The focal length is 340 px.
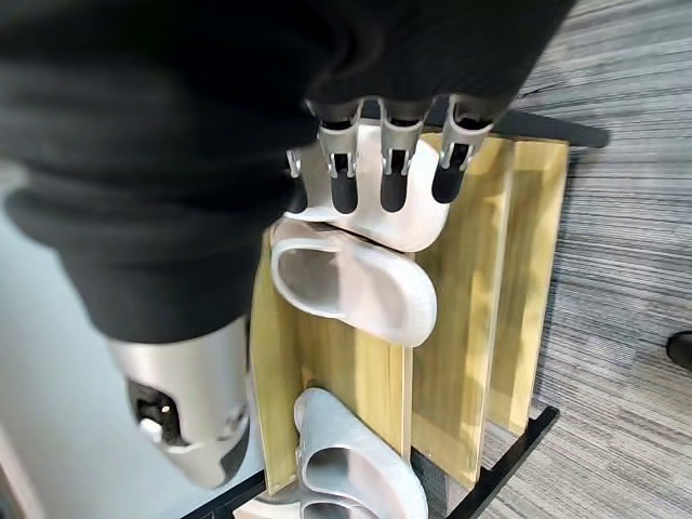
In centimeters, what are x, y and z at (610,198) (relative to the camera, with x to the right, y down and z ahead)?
(42.1, -11.7, 51.4)

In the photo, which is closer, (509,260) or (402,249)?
(402,249)

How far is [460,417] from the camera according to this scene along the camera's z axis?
0.49 metres

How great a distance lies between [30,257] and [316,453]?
0.36m

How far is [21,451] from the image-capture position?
0.32 m

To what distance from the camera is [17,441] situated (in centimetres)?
31.9

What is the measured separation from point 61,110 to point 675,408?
0.74 metres

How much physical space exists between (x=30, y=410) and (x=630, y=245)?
77.6 cm

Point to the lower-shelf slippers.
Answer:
(357, 276)

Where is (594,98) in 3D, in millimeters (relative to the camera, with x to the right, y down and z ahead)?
(390, -262, 503)

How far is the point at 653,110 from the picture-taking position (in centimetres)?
45.6

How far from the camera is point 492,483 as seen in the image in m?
0.51

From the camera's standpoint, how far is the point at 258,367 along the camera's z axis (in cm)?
44.5

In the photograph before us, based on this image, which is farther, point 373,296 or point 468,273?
point 468,273

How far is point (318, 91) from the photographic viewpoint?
64mm

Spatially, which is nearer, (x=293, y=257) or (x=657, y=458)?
(x=293, y=257)

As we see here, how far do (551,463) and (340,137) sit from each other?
77.9 cm

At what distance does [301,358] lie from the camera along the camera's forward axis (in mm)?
484
